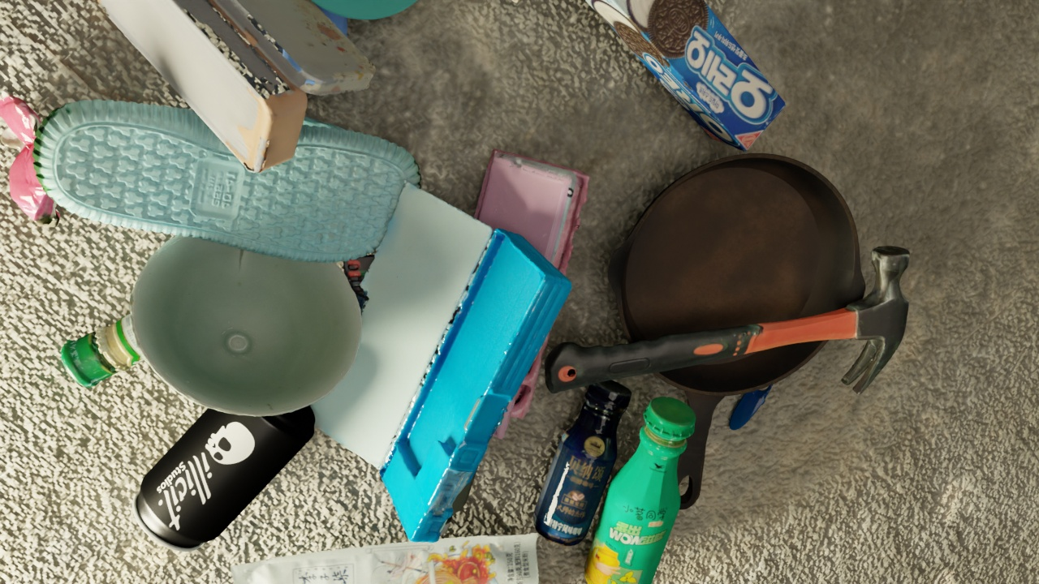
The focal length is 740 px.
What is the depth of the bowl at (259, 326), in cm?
59.5
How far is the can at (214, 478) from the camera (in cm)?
62.7
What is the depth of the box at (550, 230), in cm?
63.0
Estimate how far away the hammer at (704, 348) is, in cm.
66.6
